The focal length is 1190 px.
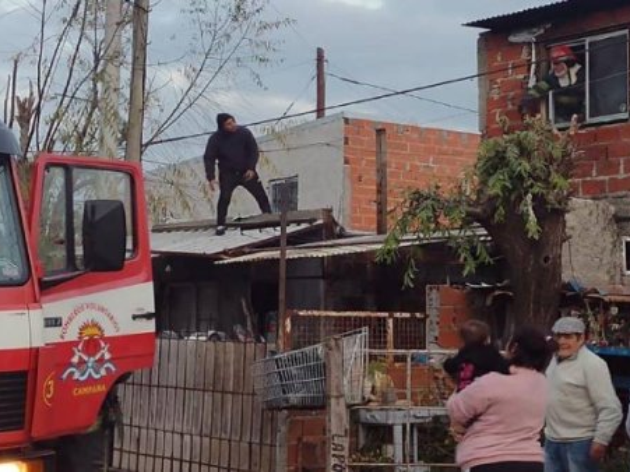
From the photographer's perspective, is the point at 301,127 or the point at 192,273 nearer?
the point at 192,273

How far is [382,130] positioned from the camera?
18837mm

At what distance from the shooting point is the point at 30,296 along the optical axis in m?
5.96

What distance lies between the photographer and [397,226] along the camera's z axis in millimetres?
11911

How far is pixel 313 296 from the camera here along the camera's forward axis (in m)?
13.9

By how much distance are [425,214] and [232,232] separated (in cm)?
474

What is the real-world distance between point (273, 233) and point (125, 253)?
851cm

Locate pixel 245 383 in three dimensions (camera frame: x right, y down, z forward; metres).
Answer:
(-0.61, 1.28, 10.34)

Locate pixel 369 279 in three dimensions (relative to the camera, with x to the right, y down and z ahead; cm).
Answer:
(64, 52, 1393)

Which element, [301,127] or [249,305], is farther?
[301,127]

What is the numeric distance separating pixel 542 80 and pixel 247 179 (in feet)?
13.1

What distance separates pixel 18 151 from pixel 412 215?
19.9 feet

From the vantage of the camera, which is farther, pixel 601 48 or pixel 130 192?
pixel 601 48

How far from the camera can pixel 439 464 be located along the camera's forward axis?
9874 mm

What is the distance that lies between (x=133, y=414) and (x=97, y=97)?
3.94m

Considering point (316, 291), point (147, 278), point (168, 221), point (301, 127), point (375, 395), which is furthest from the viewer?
point (301, 127)

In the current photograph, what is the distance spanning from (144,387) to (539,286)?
386 cm

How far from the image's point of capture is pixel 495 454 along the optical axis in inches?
255

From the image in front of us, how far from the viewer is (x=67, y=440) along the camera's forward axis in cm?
643

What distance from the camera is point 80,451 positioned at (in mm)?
6491

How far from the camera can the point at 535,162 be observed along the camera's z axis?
36.3 ft

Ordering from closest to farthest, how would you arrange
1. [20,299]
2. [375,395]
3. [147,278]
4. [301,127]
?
[20,299], [147,278], [375,395], [301,127]

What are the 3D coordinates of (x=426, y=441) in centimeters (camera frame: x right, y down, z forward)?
(96, 177, 1020)
